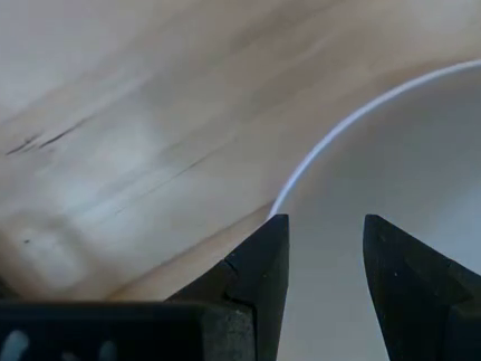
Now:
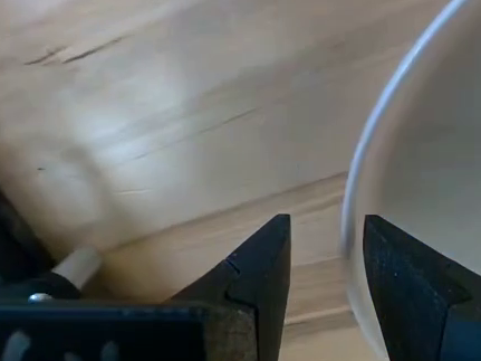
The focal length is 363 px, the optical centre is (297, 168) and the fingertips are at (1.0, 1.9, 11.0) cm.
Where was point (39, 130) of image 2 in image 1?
[22, 208]
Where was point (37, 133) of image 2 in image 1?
[20, 212]
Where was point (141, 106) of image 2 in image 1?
[112, 170]
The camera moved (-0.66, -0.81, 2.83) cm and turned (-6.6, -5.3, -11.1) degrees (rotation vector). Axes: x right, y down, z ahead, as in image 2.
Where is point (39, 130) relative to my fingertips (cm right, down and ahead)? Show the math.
In image 1: (22, 208)
Lens distortion: small
Corrected for the turn = (22, 208) rotated by (6.6, 5.3, 11.1) degrees = (72, 118)
Disparity in x = 72 - 39 = 33 px
Pixels from centre = 72 - 297 = -225 px
Depth = (focal length * move right - pixels from centre * move ahead) / disparity = (363 * (-0.66) - (-225) * 2.83) / 33 = (-239.58 - (-636.75)) / 33 = 397.17 / 33 = 12.0 cm
Right of the camera: about -8.7 cm
Down from the camera: about -1.3 cm
Offset = (right, down, depth) - fingertips = (-8.7, -1.3, 12.0) - (1.0, 1.9, 11.0) = (-9.7, -3.2, 1.0) cm
If I closed now, would that point be between the fingertips? no
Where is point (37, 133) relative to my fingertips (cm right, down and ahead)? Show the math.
In image 1: (20, 212)
Lens distortion: small
Corrected for the turn = (20, 212) rotated by (6.6, 5.3, 11.1) degrees = (70, 121)
Disparity in x = 70 - 37 = 33 px
Pixels from centre = 70 - 297 = -227 px
Depth = (focal length * move right - pixels from centre * move ahead) / disparity = (363 * (-0.66) - (-227) * 2.83) / 33 = (-239.58 - (-642.41)) / 33 = 402.83 / 33 = 12.2 cm
Right of the camera: about -8.9 cm
Down from the camera: about -1.2 cm
Offset = (right, down, depth) - fingertips = (-8.9, -1.2, 12.2) - (1.0, 1.9, 11.0) = (-9.9, -3.1, 1.2) cm
If I closed now, would that point be between the fingertips? no
